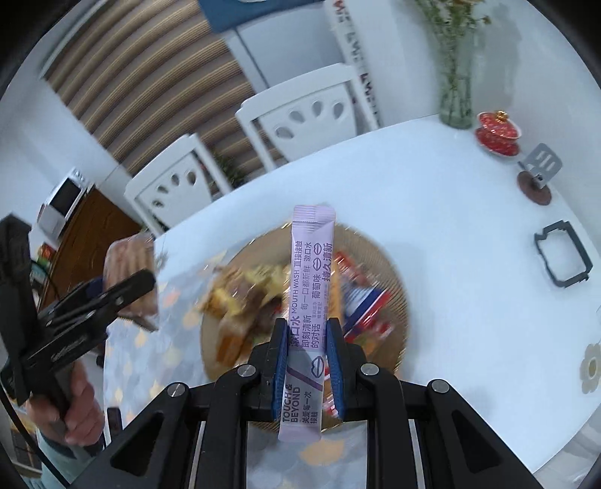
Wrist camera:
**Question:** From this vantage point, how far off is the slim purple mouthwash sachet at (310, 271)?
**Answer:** 5.0 inches.

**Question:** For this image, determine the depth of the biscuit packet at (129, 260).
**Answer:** 6.8 inches.

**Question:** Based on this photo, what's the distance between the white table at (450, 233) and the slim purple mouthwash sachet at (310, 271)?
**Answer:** 12.2 inches.

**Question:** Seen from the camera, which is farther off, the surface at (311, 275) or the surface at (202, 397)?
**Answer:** The surface at (311, 275).

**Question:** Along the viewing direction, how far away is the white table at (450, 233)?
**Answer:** 12.6 inches.

